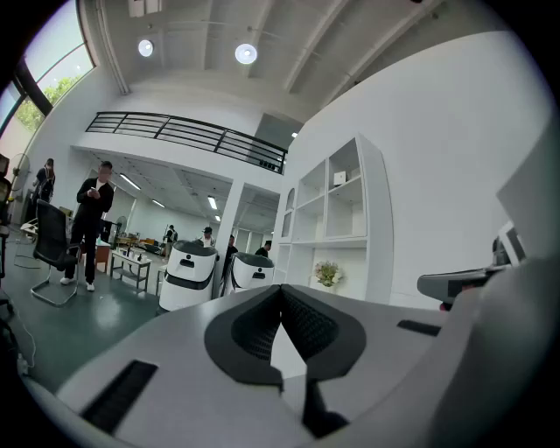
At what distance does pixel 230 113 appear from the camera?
2.936 meters

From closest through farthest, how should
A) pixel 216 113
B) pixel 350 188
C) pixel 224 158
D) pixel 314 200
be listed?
1. pixel 350 188
2. pixel 314 200
3. pixel 224 158
4. pixel 216 113

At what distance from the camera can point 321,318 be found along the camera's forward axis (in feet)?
0.204

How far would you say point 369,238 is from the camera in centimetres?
47.5

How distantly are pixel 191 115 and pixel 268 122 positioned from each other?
7.203ft

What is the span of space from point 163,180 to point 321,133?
4.049 meters

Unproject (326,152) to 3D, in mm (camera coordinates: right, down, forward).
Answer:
(556, -799, 1369)

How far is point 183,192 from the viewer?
3.610 m

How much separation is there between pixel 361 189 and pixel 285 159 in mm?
2775

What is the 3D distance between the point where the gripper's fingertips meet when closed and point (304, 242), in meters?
0.846

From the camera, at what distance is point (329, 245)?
2.737 ft

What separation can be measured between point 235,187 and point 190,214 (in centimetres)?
484.3

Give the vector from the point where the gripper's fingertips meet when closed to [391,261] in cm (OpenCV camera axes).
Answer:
(55.3, 14.2, 41.4)

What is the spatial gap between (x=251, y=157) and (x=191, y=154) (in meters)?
1.256

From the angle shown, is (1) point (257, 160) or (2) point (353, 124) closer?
(2) point (353, 124)

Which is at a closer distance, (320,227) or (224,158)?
(320,227)

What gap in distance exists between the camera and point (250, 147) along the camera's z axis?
2.851 m

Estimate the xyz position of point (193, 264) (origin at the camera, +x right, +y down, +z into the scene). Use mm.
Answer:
(-941, 476, 1287)

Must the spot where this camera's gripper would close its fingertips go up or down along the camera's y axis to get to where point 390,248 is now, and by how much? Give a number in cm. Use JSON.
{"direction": "down", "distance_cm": 7.7}

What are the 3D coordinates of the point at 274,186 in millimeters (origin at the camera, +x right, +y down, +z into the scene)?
(-85, -722, 2647)

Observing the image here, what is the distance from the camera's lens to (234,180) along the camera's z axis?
235.9cm

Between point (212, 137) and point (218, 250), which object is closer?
point (218, 250)

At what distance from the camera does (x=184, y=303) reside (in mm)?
1137

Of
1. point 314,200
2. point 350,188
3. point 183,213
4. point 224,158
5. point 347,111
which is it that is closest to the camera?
point 350,188

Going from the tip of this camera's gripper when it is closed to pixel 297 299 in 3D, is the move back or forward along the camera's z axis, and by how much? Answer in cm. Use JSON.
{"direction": "back", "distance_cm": 2.6}

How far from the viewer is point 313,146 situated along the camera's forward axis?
67.87 inches

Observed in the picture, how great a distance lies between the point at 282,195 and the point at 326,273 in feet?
6.435
